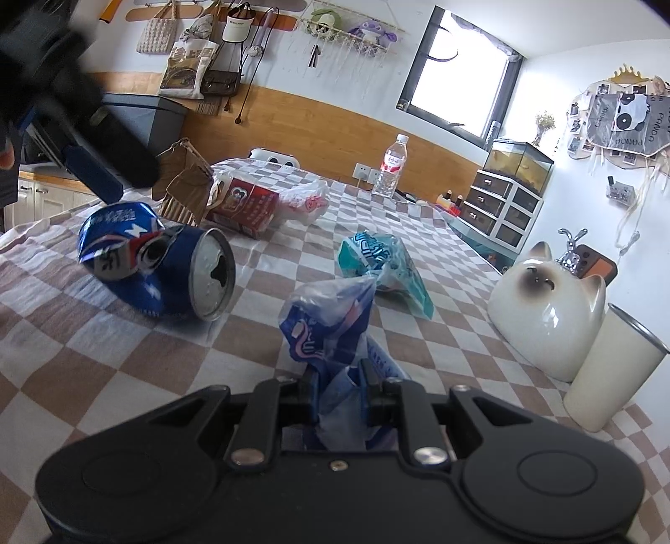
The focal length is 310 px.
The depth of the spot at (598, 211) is 0.849 metres.
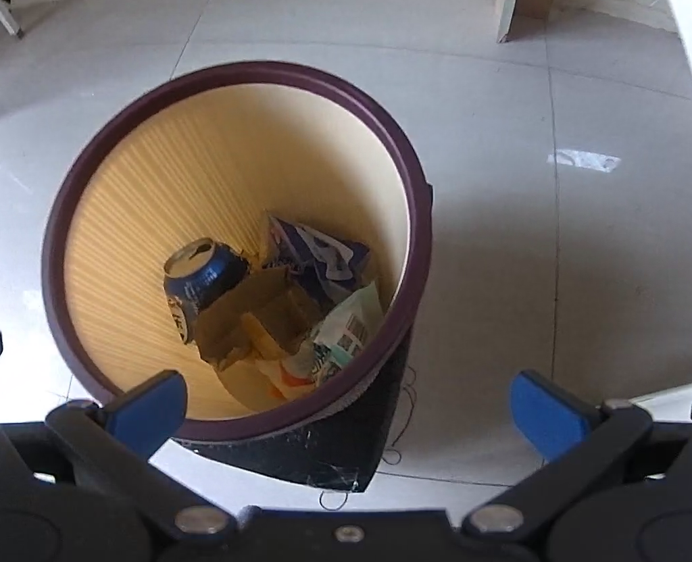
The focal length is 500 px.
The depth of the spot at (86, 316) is 0.301 metres.
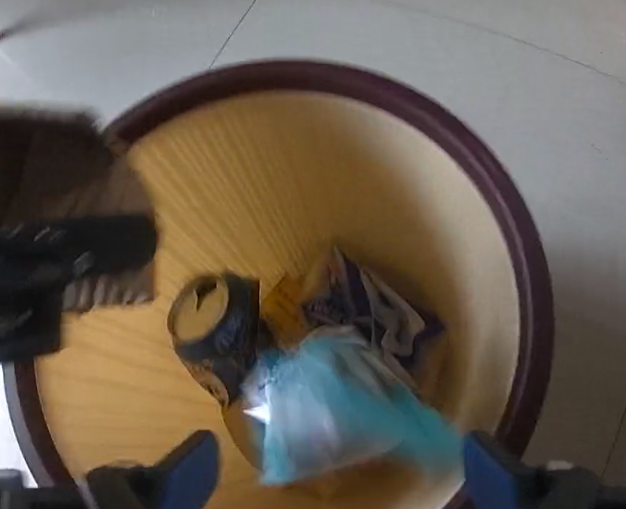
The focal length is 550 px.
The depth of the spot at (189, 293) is 0.377 metres.
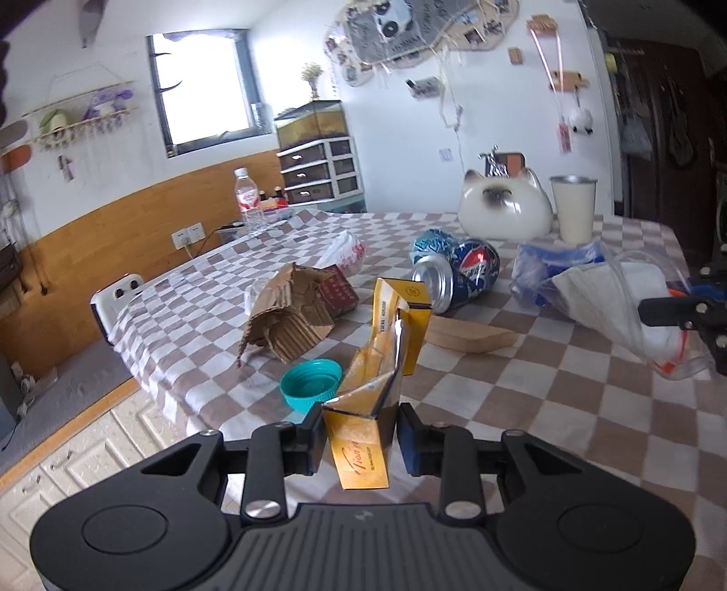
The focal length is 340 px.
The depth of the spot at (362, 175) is 1.519 metres.
